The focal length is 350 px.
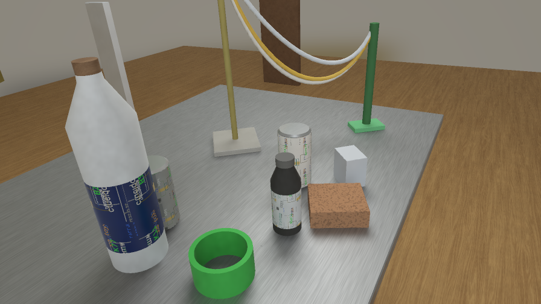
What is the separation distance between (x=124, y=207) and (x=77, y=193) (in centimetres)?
32.7

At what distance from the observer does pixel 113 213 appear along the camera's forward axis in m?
0.48

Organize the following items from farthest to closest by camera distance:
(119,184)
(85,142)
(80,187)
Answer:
(80,187), (119,184), (85,142)

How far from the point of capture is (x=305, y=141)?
66.2 cm

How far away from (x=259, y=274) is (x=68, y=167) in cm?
58.7

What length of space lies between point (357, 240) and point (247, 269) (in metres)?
0.19

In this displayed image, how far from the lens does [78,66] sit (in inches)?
16.39

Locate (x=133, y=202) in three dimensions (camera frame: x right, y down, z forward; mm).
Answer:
(-189, 69, 484)

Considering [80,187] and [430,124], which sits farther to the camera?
[430,124]

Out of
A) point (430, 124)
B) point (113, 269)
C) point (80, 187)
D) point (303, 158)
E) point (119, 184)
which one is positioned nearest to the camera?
point (119, 184)

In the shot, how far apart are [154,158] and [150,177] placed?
9.4cm

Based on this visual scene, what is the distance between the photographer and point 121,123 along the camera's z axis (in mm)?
441

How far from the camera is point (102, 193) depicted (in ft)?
1.53

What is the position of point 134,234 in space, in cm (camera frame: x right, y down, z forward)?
(-19.4, 11.8, 50.3)

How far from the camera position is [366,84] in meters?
0.90

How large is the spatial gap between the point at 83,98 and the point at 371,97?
0.69 meters

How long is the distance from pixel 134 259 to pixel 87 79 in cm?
26.6

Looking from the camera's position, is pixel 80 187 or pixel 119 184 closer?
pixel 119 184

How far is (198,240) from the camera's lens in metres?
0.52

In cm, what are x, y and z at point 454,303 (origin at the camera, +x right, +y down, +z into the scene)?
(71.0, 58.5, 135.4)

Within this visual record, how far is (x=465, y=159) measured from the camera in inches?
91.22

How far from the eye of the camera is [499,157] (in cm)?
231.6

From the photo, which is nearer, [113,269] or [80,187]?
[113,269]
